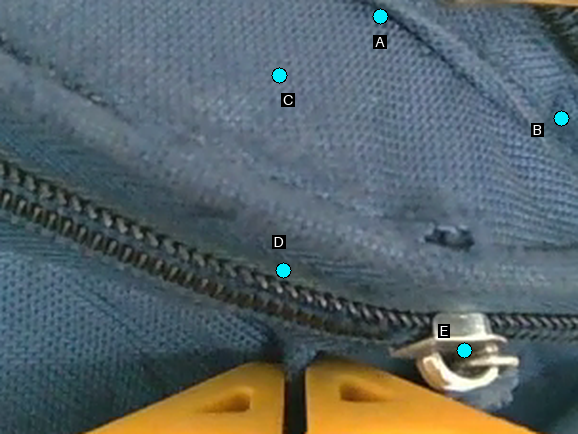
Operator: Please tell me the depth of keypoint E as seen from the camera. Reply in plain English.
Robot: Roughly 3.3 in.
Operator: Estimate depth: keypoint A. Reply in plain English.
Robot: I'd estimate 3.2 in.
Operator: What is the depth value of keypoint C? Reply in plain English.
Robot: 3.2 in or so.
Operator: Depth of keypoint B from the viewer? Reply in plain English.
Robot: I'd estimate 3.5 in.
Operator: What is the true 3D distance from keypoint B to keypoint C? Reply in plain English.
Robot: Around 1.4 in.
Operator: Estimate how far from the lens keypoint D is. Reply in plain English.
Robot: About 3.2 in.
